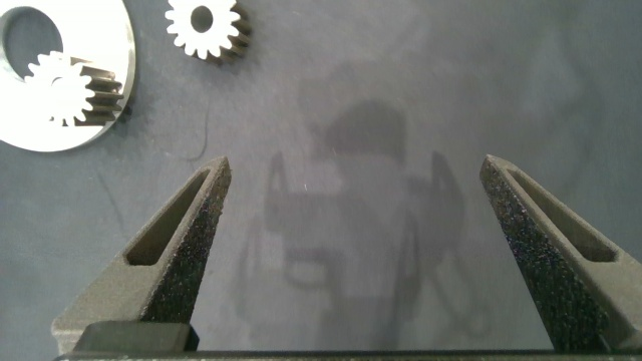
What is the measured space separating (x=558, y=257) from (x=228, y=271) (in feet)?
0.682

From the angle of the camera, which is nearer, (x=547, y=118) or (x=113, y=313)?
(x=113, y=313)

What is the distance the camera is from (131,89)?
0.220 m

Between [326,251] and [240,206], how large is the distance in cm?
6.8

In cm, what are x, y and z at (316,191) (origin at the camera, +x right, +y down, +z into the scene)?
(-0.6, 0.7, 22.0)

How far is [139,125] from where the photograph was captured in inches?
8.84

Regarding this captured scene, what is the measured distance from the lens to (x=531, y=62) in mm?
193

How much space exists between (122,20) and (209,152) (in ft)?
0.322

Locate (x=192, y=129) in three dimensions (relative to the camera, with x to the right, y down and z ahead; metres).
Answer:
(-0.091, -0.035, 0.221)

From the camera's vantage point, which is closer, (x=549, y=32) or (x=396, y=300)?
(x=549, y=32)

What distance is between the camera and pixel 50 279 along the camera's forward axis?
25.3 centimetres

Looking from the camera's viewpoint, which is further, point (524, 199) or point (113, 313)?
point (524, 199)

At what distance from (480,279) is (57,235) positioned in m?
0.311

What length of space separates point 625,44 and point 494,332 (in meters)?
0.196

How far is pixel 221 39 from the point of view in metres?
0.183

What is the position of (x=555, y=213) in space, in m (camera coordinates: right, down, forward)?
(0.068, 0.009, 0.096)

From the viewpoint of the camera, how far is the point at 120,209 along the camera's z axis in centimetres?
23.7

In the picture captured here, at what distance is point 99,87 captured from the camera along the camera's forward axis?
7.76 inches

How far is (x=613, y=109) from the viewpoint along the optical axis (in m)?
0.193

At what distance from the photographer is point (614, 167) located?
0.199m

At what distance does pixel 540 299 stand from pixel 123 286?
108mm

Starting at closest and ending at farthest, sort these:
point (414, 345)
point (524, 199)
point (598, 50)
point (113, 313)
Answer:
point (113, 313)
point (524, 199)
point (598, 50)
point (414, 345)

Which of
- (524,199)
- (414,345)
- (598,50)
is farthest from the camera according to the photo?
(414,345)
